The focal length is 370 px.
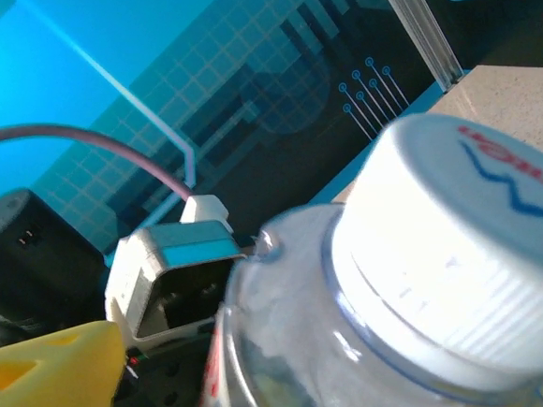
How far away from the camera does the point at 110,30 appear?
0.60 m

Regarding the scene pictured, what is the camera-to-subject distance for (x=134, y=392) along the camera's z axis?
0.471ft

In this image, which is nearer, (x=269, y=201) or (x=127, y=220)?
(x=127, y=220)

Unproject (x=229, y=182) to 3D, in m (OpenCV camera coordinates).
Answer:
(-0.084, -0.042, 0.744)

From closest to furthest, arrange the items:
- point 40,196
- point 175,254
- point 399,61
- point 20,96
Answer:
point 175,254, point 20,96, point 40,196, point 399,61

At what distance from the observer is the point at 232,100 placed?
690 mm

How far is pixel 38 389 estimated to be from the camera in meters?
0.06

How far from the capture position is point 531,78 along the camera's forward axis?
0.57 metres

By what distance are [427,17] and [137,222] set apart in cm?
68.9

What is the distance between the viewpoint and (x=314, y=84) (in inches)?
28.15

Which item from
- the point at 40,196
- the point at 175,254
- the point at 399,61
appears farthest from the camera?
the point at 399,61

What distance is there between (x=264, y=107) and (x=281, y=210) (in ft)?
0.72

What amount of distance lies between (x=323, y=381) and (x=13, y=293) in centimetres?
17.3

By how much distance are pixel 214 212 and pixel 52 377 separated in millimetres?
103

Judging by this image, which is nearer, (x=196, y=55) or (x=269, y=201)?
(x=196, y=55)

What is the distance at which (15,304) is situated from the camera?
179 mm

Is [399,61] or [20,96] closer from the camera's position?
[20,96]

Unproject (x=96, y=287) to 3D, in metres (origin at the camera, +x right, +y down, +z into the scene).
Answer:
(-0.097, 0.047, 0.206)

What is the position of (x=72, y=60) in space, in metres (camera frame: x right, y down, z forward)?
(-0.327, -0.236, 0.604)

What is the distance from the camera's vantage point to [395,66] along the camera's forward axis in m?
0.74

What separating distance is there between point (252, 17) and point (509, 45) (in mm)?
437

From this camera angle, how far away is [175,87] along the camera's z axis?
2.162 ft

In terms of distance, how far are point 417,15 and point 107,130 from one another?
24.33 inches
